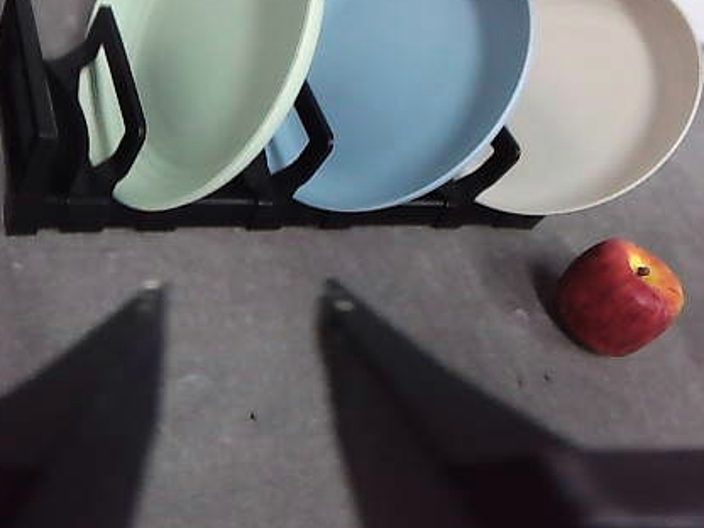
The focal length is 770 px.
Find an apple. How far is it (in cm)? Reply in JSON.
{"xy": [621, 295], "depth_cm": 50.5}
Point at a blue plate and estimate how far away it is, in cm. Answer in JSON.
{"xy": [422, 56], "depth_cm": 49.0}
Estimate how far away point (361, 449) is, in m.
0.107
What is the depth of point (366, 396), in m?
0.102
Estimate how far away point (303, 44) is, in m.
0.346
